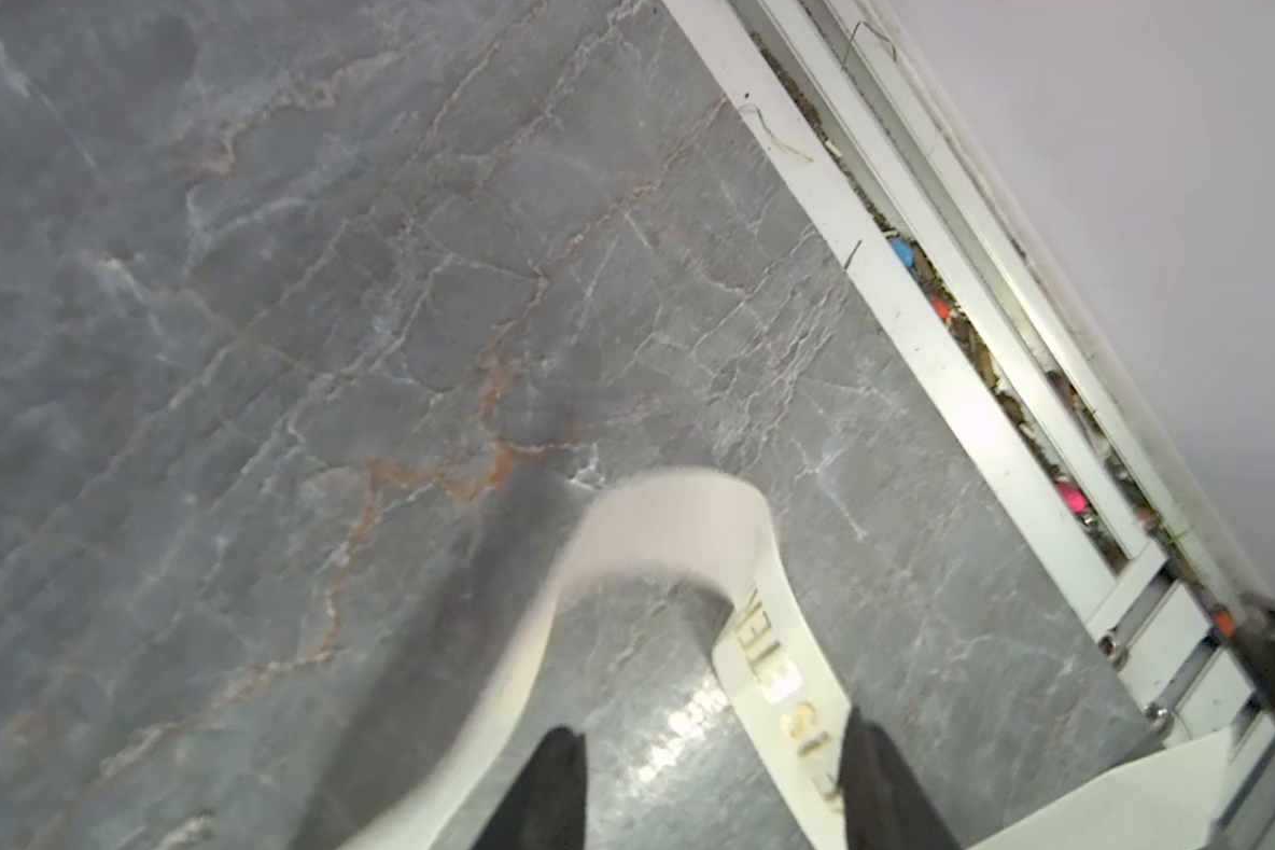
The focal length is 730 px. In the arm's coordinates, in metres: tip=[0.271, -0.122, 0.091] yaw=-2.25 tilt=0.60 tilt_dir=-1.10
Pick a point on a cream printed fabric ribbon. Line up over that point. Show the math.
Cream printed fabric ribbon: at (684, 524)
Where the gripper would land: (613, 609)
Offset right in the picture ≈ 0.018 m
Offset up in the picture ≈ 0.018 m
Picture right, in the arm's axes = (cos(yaw), sin(yaw)) = (cos(-2.25), sin(-2.25)) = (-0.628, -0.778)
Picture up, in the arm's axes = (-sin(yaw), cos(yaw)) = (0.778, -0.628)
Move = offset right * picture right + offset up * picture up = 0.018 * (-0.628, -0.778) + 0.018 * (0.778, -0.628) = (0.003, -0.025) m
New position = tip + move = (0.271, -0.122) + (0.003, -0.025) = (0.274, -0.147) m
Distance to move = sqrt(0.003^2 + (-0.025)^2) = 0.025 m
Lined up before moving (within 0.02 m)? 0.025 >= 0.02, so no
